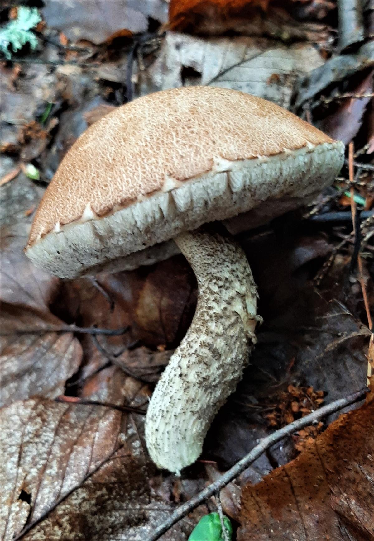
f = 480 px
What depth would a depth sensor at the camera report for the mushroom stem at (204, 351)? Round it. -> Roughly 15 cm.
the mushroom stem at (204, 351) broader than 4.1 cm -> No.
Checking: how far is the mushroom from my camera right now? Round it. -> Roughly 12 cm.
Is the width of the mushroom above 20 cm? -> No.
